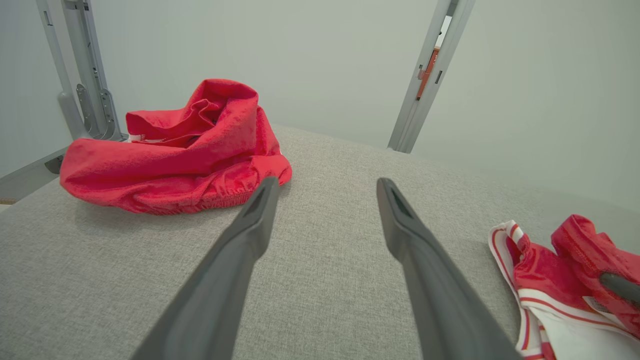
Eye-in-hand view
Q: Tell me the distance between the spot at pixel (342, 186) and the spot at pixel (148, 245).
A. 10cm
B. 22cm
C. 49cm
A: B.
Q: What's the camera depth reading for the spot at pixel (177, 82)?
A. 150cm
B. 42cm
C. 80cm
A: C.
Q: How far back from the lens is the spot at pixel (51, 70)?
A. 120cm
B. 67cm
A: B.
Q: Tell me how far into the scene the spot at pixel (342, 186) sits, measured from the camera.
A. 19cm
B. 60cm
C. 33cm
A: C.
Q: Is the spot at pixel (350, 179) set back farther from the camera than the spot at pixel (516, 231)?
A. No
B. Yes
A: B.
